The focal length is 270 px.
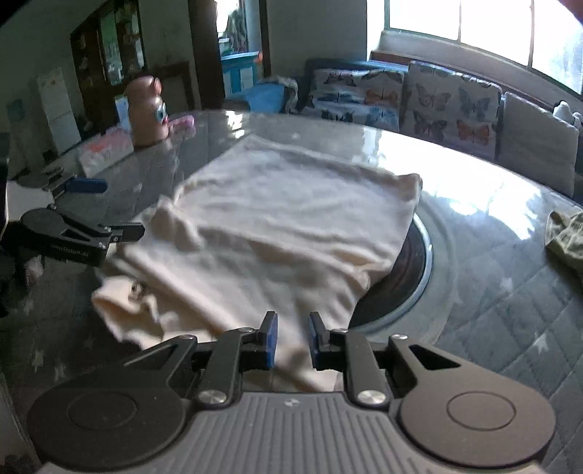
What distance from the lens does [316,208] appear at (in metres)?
0.301

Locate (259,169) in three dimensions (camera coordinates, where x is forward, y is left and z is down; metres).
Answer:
(0.368, 0.045, -0.118)

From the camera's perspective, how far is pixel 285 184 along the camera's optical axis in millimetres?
339

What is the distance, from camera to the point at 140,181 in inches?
14.98

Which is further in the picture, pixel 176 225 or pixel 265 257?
pixel 176 225

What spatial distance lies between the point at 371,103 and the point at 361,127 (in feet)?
3.873

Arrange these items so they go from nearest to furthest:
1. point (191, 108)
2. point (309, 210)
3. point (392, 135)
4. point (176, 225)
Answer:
1. point (176, 225)
2. point (309, 210)
3. point (392, 135)
4. point (191, 108)

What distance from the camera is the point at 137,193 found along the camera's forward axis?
0.353 metres

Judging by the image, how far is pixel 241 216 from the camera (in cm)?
29.5

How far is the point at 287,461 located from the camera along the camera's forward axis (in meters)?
0.038

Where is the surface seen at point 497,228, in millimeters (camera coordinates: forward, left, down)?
(269, -259, -31)

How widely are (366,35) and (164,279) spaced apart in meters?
2.017

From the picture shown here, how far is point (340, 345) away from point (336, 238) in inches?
6.93

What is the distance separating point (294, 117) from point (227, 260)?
44.6 cm

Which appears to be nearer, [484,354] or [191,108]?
[484,354]

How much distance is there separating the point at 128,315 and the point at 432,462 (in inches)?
8.56

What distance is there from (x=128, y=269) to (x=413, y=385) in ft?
0.800

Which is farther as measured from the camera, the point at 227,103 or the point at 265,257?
the point at 227,103

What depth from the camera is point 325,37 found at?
148.8cm

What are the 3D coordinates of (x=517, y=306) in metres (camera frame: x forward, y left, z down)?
(0.189, -0.216, 0.051)

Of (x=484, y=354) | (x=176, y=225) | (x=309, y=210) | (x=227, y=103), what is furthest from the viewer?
(x=227, y=103)

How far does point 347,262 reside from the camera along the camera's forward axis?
0.239 m

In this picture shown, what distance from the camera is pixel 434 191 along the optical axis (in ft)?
1.065
